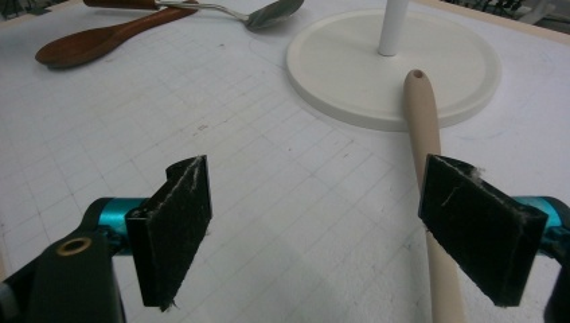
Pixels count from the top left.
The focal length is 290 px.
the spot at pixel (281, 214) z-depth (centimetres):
19.9
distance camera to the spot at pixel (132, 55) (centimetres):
35.4
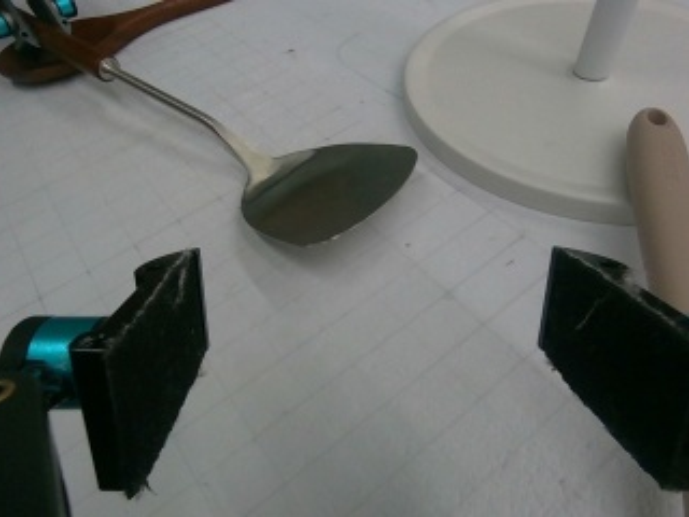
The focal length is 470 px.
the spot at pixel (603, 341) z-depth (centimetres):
8.4
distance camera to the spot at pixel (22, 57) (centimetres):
32.7
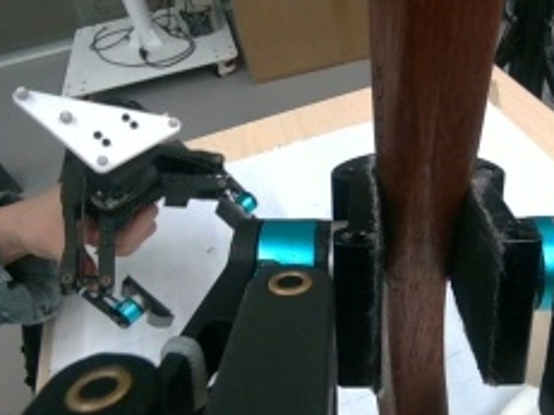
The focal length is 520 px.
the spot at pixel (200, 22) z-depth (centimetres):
217.4
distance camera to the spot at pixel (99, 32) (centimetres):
244.0
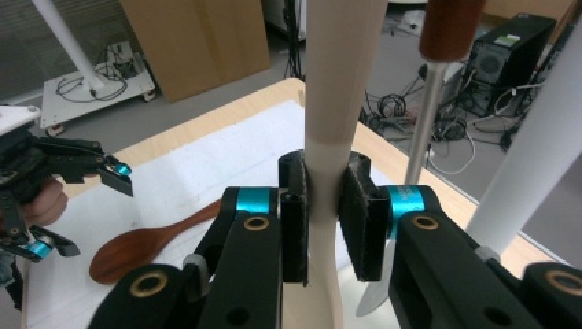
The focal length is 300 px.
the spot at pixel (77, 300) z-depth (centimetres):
37.6
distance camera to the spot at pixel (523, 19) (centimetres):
140.6
